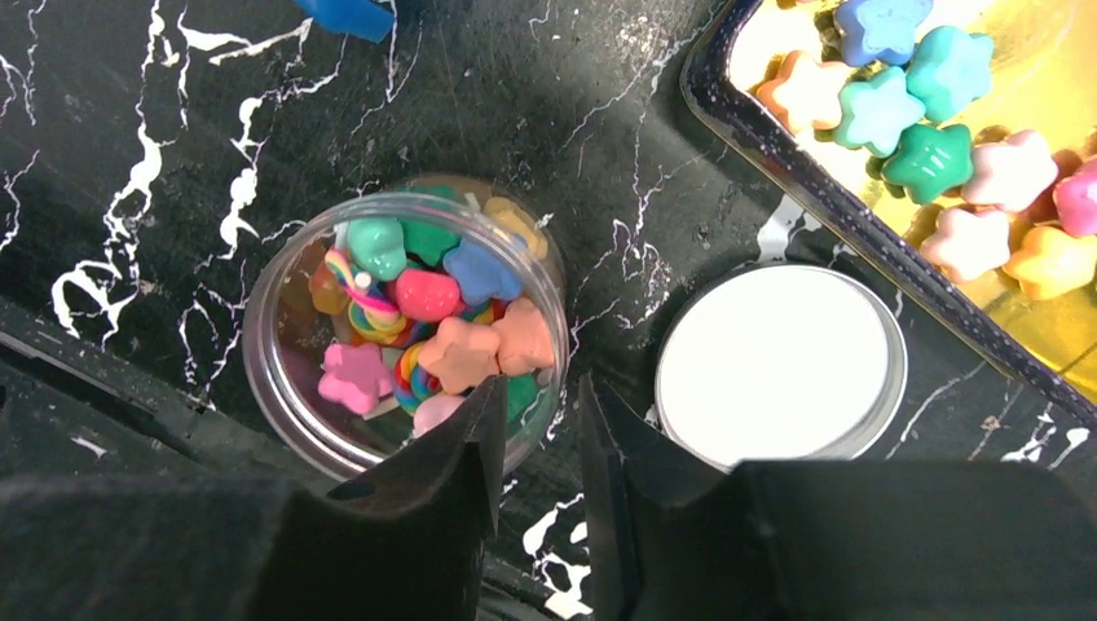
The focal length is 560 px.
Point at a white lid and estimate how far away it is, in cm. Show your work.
Location: (783, 361)
Opposite edges: (658, 375), (905, 352)
Apparent size = √((905 - 658)² + (375 - 352)²) = 248 px
Real size ≈ 8.4 cm
Distance = focal length × real size / apparent size = 560 × 8.4 / 248 = 19.0 cm
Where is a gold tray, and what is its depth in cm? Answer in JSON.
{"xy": [1042, 97], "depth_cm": 16.5}
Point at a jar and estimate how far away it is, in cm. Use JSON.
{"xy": [344, 443], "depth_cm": 16.1}
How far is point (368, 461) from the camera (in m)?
0.162
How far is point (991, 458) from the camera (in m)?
0.212
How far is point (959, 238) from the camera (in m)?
0.168
